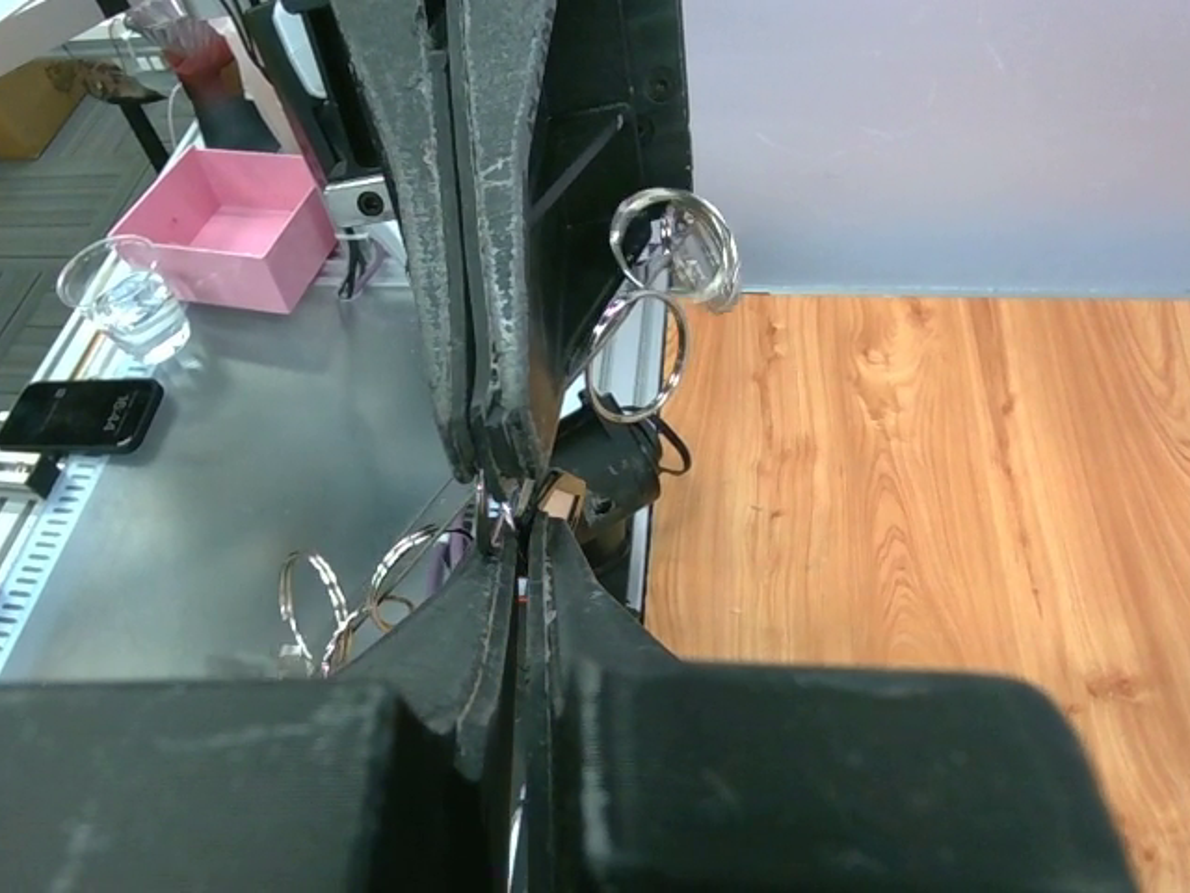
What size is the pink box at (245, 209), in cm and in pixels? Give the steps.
Real span ≈ 17.6 cm
Edge pixels: (182, 298), (284, 155)
Span in pixels = √((284 - 182)² + (298 - 155)²) = 176 px
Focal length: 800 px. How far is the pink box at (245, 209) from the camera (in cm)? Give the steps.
Distance = focal length × real span / span in pixels = 800 × 17.6 / 176 = 80.0 cm
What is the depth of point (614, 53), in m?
0.14
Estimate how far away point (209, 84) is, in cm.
83.3
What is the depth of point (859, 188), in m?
0.65
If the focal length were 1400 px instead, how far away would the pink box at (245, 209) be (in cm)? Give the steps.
Distance = focal length × real span / span in pixels = 1400 × 17.6 / 176 = 140.0 cm
